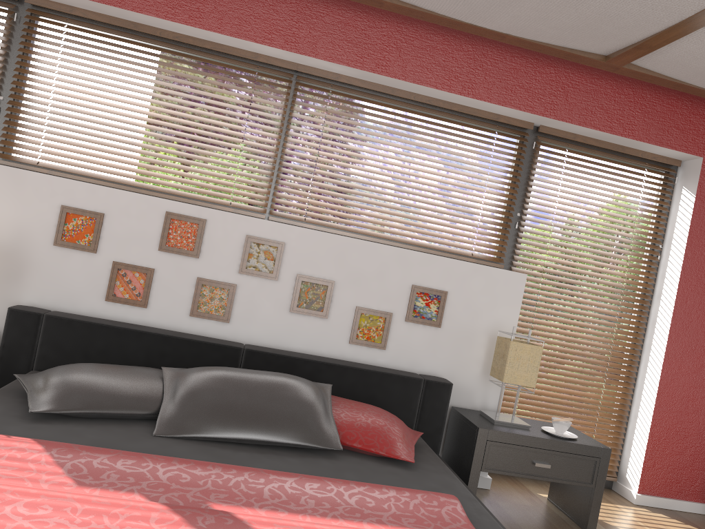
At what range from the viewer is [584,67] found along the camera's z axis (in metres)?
3.50

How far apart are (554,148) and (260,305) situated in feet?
6.51

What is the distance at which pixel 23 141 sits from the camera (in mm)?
3175

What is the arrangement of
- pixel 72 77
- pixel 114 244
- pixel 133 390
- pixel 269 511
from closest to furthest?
1. pixel 269 511
2. pixel 133 390
3. pixel 114 244
4. pixel 72 77

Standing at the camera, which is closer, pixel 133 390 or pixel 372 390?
pixel 133 390

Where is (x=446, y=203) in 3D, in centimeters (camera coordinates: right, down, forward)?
(56, -36, 364)

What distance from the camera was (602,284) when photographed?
382 centimetres

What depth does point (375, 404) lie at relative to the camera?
3.06m

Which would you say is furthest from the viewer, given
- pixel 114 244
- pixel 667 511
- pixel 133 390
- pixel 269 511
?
pixel 667 511

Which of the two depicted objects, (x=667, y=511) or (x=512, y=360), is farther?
(x=667, y=511)

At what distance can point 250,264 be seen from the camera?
3119 mm

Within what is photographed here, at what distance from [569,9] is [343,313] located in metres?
1.77

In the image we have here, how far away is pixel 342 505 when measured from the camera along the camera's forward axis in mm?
1838

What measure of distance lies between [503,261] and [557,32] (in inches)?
51.3

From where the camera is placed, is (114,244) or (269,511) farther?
(114,244)

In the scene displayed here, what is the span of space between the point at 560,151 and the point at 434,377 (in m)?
1.65

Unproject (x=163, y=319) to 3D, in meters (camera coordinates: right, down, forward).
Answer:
(-0.95, 0.27, 3.06)

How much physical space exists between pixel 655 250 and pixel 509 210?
1021 millimetres

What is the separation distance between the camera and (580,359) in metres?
3.74

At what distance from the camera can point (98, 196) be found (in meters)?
2.99

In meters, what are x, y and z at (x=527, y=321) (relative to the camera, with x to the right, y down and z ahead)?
(1.05, 0.34, 3.67)

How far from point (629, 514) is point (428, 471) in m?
1.68

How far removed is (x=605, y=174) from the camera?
3.80 m
